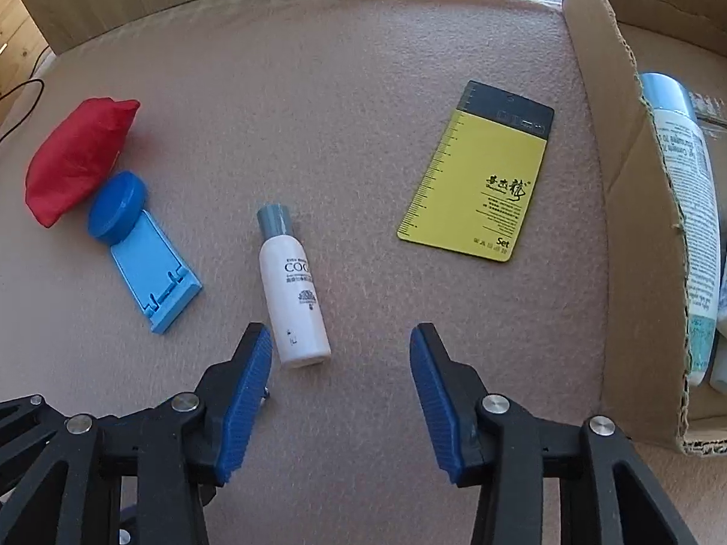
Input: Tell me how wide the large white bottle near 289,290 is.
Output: Roughly 2 cm
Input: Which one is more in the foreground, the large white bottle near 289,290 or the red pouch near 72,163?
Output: The large white bottle
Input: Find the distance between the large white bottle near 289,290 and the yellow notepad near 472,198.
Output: Roughly 9 cm
